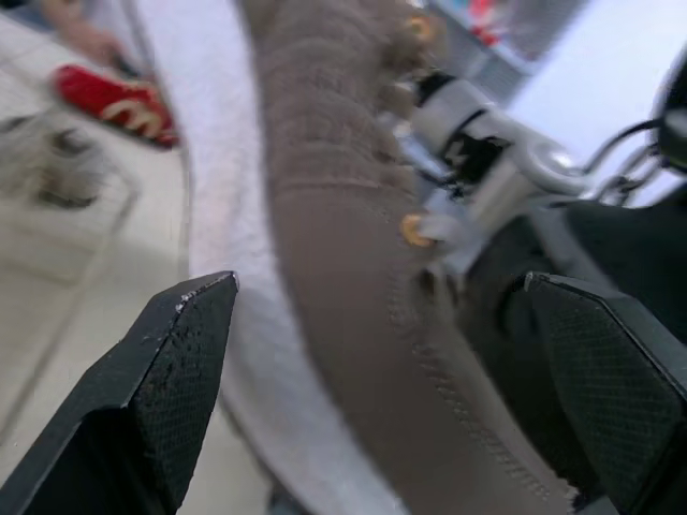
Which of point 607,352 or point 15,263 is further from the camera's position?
point 15,263

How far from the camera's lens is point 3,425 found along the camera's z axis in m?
0.257

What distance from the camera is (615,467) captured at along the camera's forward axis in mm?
71

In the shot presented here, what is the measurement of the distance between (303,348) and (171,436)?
36 mm

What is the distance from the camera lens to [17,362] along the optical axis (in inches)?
11.27

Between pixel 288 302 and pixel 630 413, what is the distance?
0.224ft

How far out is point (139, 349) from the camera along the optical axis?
6.3cm

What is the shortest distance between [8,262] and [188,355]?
0.357 m

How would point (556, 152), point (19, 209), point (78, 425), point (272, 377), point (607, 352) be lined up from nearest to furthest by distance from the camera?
point (78, 425) → point (607, 352) → point (272, 377) → point (556, 152) → point (19, 209)

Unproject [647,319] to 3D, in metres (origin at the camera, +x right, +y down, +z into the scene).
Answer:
(0.052, 0.011, 0.071)

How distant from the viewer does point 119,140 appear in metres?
0.540

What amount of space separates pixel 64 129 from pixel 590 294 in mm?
460

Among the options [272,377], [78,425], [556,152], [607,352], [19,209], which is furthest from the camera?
[19,209]

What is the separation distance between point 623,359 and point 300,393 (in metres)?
0.065

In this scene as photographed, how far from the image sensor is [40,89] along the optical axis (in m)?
0.521

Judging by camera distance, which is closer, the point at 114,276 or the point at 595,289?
the point at 595,289

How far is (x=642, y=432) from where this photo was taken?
0.065 metres

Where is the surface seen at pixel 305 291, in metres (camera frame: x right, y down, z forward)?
(-0.009, 0.008, 0.099)

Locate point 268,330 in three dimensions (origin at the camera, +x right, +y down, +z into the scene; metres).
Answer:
(-0.018, 0.017, 0.097)

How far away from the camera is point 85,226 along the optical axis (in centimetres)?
40.4

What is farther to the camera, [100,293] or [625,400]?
[100,293]

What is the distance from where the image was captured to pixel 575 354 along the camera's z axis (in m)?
0.083
